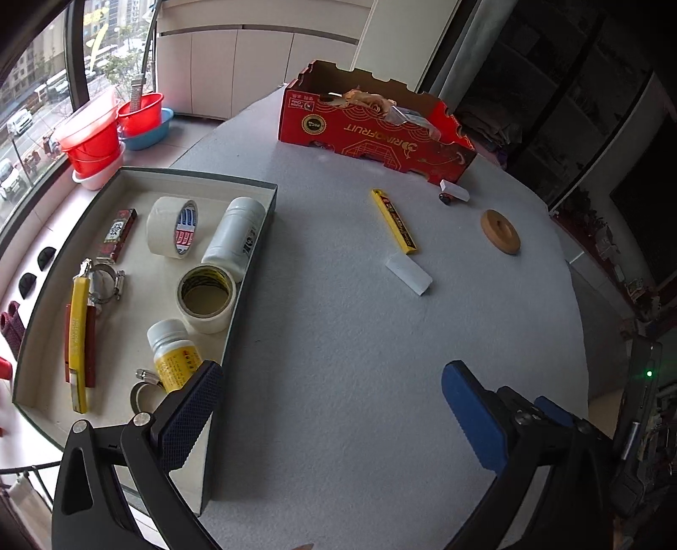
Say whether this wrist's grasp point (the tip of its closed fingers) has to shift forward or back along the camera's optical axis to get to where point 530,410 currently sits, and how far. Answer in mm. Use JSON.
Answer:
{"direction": "back", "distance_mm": 66}

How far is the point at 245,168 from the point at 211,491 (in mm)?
344

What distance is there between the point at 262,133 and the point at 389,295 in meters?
0.308

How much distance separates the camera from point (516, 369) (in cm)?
24.9

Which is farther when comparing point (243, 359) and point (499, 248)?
point (499, 248)

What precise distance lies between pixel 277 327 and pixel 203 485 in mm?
138

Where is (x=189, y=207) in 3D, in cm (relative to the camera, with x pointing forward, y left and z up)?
(19.8, 12.6, 7.3)

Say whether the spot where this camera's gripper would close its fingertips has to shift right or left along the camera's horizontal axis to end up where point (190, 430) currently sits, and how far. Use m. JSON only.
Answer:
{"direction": "left", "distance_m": 0.051}

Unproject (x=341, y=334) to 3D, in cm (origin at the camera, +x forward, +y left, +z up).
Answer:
(22.2, -0.8, -3.9)

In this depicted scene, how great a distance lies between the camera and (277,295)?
22.4cm

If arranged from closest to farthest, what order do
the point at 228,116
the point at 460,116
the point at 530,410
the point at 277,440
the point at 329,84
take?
the point at 530,410 → the point at 277,440 → the point at 329,84 → the point at 460,116 → the point at 228,116

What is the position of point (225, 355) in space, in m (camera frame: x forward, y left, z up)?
(0.161, 0.072, -0.045)

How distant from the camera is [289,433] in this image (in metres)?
0.173

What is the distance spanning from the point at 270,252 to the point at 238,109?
4.282ft

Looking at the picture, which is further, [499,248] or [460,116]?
[460,116]

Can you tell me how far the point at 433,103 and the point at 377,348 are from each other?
20.98 inches

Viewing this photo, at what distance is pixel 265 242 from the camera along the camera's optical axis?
247mm

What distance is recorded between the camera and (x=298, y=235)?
10.27 inches

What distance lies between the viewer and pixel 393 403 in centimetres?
20.2

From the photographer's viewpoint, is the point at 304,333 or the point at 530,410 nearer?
the point at 530,410

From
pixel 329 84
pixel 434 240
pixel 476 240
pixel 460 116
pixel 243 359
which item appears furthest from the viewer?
pixel 460 116

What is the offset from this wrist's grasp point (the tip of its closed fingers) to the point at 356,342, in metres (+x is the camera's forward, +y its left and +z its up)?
(0.091, -0.022, -0.011)

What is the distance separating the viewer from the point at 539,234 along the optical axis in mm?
424

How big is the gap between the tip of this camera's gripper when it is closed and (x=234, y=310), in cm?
8.1

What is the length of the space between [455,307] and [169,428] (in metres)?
0.279

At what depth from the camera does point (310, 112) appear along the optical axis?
0.955 feet

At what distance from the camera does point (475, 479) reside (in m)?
0.178
